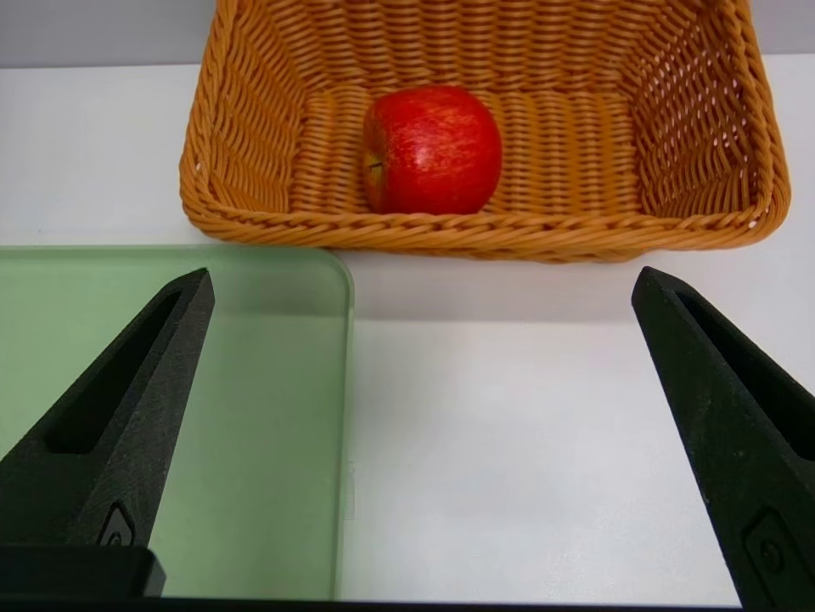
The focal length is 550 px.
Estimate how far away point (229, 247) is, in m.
0.357
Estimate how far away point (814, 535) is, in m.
0.065
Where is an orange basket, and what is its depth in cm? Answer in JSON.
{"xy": [620, 86], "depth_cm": 37.0}
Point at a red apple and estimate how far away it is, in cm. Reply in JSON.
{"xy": [431, 160], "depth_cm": 27.8}
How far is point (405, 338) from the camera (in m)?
0.334
